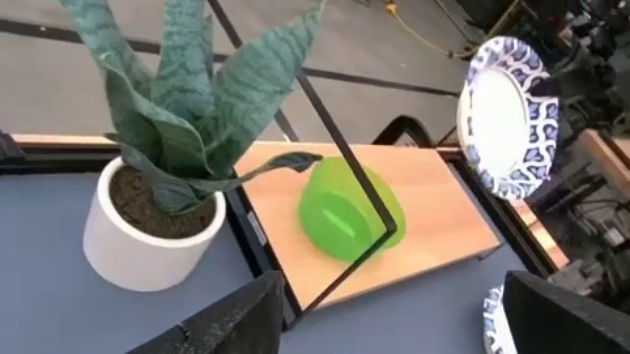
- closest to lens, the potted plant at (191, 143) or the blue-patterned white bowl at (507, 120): potted plant
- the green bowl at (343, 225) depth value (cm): 41
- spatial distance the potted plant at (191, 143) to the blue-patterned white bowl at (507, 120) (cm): 42
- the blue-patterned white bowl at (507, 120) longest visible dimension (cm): 20
